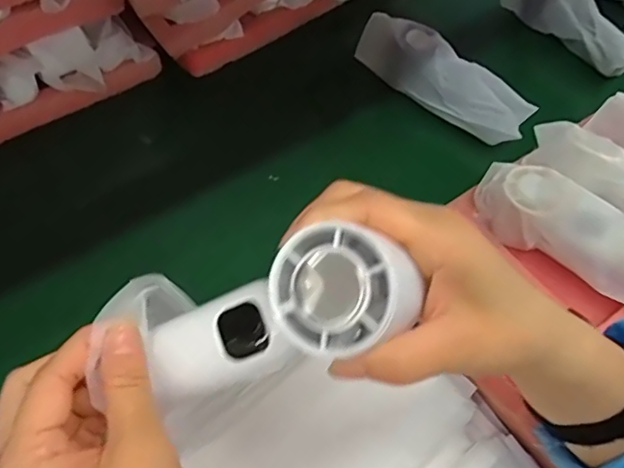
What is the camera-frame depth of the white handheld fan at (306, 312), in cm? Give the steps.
Opposite edges: (148, 359), (417, 268)
Physical size across the view ≈ 12.4 cm
Apparent size = sqrt((417 - 148)^2 + (359 - 268)^2) = 284 px
Focal length ≈ 560 px
Depth = focal length * physical size / apparent size = 560 * 12.4 / 284 = 24.5 cm
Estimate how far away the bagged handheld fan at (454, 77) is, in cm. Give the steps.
Opposite edges: (361, 34), (522, 136)
Physical size across the view ≈ 20.8 cm
Apparent size = sqrt((522 - 361)^2 + (136 - 34)^2) = 191 px
Depth = focal length * physical size / apparent size = 560 * 20.8 / 191 = 61.0 cm
